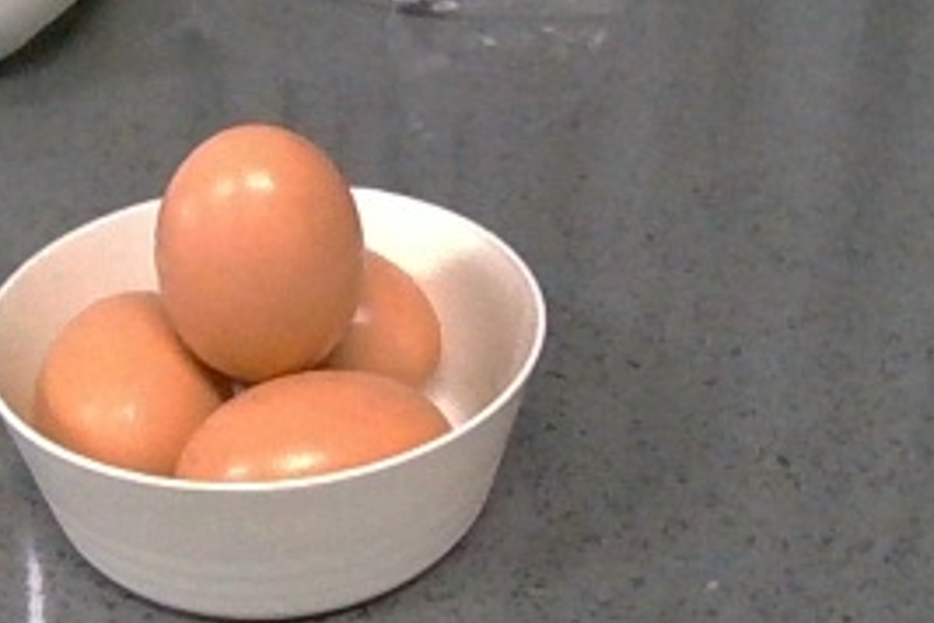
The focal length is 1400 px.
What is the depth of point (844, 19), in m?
0.589
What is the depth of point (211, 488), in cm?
24.4
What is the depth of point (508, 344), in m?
0.304
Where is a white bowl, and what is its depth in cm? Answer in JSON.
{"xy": [316, 544], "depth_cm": 25.7}
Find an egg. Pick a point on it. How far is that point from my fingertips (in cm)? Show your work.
Where the fingertips would meet: at (511, 604), depth ≈ 10.0 cm
Egg: at (253, 246), depth ≈ 26.9 cm
Ahead = object depth - fingertip depth = 26.9 - 10.0 = 16.9 cm
Right of the fingertips ≈ -3.6 cm
Down from the fingertips ≈ -3.1 cm
Total distance = √(ahead² + right² + down²) = √(16.9² + (-3.6)² + (-3.1)²) = 17.6 cm
